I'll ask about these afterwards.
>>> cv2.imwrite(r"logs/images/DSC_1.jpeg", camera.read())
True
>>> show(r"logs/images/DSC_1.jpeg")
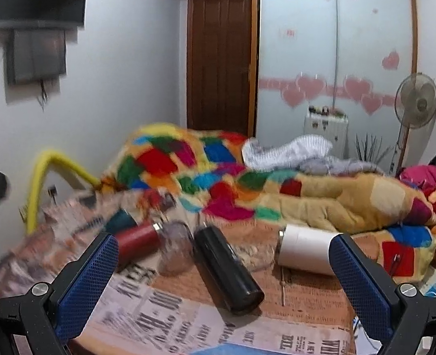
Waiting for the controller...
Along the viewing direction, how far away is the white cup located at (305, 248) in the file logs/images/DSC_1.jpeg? The white cup located at (305, 248) in the file logs/images/DSC_1.jpeg sits about 42.4 cm away.
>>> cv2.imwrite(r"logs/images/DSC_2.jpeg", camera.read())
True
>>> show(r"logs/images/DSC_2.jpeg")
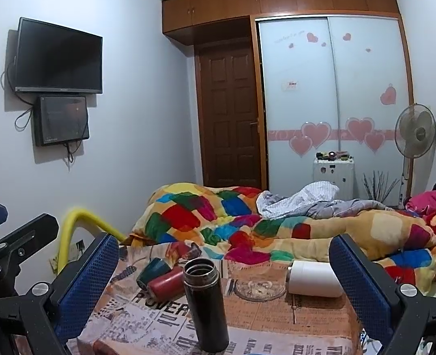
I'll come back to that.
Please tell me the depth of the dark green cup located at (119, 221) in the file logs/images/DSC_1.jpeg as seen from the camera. That's 51.9 cm.
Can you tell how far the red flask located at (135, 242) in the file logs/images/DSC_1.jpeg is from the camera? Roughly 48.4 cm.
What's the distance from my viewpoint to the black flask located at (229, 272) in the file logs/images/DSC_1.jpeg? 39.8 cm.
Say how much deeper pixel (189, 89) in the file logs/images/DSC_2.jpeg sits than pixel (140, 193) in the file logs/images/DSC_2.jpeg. By about 93.8 cm.
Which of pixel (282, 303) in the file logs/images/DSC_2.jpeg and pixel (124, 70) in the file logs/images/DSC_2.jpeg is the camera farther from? Pixel (124, 70) in the file logs/images/DSC_2.jpeg sits farther back.
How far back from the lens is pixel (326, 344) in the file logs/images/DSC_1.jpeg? 30.4 cm or so.
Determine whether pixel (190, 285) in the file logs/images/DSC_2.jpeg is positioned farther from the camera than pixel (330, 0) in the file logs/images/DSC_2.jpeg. No
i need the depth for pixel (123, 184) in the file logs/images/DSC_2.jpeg Pixel (123, 184) in the file logs/images/DSC_2.jpeg sits about 197.1 cm away.
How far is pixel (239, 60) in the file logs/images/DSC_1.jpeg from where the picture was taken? It's about 266.3 cm away.
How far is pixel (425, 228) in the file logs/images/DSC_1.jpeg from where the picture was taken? About 60.7 cm from the camera.
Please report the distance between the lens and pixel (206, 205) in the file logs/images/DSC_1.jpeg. It's about 80.9 cm away.
